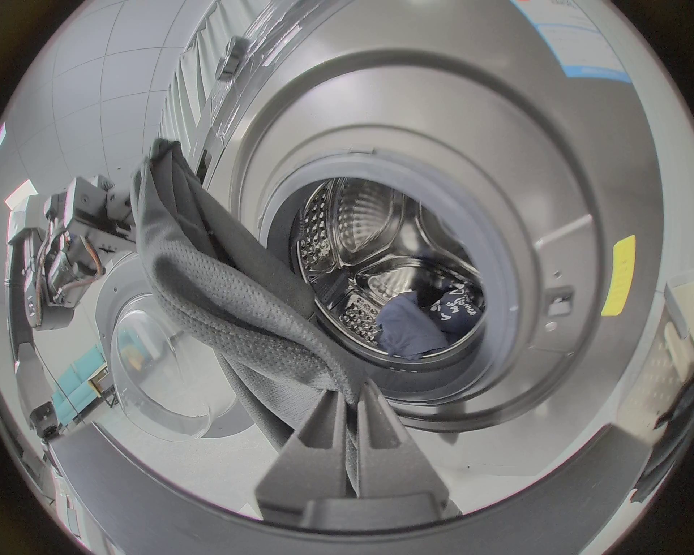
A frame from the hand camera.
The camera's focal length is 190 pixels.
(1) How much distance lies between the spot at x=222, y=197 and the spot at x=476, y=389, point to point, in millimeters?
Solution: Looks like 435 mm.
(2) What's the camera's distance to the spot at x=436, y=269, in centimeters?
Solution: I'd say 44.0 cm.
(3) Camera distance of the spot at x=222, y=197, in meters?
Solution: 0.257 m.
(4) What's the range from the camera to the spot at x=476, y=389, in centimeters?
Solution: I'd say 15.8 cm.
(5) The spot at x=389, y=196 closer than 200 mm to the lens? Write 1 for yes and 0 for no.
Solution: 0
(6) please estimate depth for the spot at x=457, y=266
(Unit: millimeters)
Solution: Roughly 402 mm from the viewpoint.
